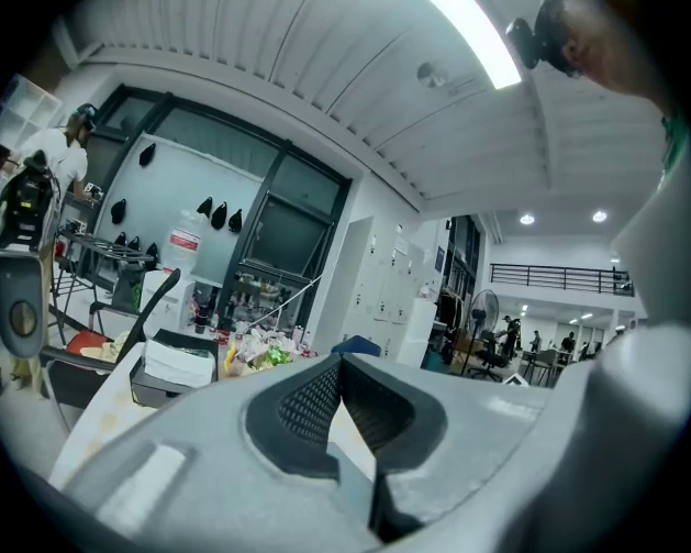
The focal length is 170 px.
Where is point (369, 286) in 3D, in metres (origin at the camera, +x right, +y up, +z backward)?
(0.215, -0.089, -1.474)

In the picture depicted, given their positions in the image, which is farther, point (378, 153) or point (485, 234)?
point (485, 234)

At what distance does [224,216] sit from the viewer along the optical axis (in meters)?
1.397

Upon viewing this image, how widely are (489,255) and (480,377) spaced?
5509 mm

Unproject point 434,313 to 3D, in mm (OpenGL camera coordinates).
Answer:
(1206, -511, -2087)

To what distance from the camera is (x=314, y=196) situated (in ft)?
6.639

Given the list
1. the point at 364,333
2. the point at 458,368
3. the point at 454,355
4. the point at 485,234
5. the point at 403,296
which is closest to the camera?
the point at 364,333

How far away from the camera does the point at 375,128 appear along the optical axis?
1.488 meters

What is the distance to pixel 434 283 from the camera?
2963mm

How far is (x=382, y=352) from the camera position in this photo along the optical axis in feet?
5.421

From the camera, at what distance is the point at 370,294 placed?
148.9 cm

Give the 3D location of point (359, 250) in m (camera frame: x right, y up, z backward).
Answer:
(0.129, 0.239, -1.489)

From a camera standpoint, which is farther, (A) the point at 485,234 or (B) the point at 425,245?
(A) the point at 485,234

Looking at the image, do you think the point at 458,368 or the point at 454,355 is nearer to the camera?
the point at 458,368

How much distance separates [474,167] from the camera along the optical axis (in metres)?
1.511

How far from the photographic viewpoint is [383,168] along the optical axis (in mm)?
1963

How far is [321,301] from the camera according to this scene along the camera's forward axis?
5.880 feet

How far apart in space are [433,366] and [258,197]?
3245 millimetres

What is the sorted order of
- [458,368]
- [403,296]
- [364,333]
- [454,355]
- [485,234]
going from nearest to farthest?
[364,333] < [403,296] < [458,368] < [454,355] < [485,234]

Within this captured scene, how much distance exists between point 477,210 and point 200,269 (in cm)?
336.7

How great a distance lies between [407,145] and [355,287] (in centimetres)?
177.9

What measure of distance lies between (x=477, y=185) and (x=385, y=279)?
190.5 cm

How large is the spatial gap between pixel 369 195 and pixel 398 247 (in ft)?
2.749
